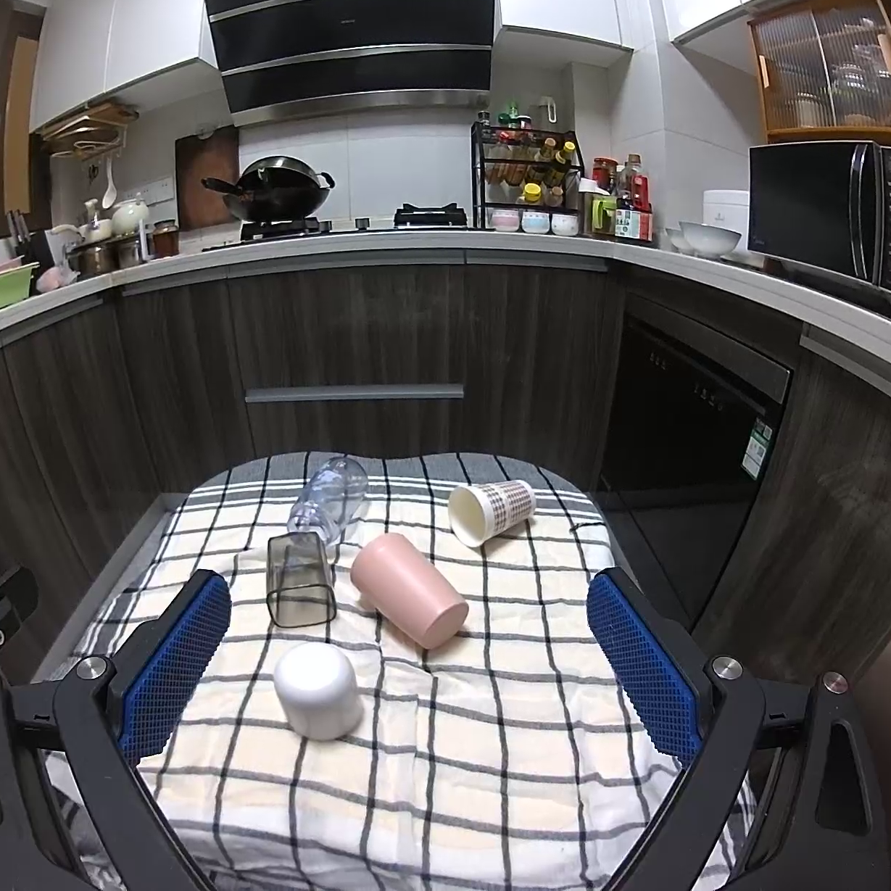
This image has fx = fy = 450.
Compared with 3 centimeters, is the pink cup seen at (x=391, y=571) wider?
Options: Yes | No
Yes
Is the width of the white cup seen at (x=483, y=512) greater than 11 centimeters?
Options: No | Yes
No
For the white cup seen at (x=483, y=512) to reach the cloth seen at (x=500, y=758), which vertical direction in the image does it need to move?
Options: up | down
down
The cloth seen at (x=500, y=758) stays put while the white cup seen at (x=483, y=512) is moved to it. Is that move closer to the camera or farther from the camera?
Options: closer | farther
closer
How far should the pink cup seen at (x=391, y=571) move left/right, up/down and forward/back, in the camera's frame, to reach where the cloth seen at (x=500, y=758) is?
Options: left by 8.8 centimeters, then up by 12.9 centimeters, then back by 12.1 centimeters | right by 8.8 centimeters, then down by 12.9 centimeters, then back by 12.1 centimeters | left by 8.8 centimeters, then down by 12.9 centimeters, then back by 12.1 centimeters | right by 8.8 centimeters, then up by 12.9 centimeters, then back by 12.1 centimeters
right by 8.8 centimeters, then down by 12.9 centimeters, then back by 12.1 centimeters
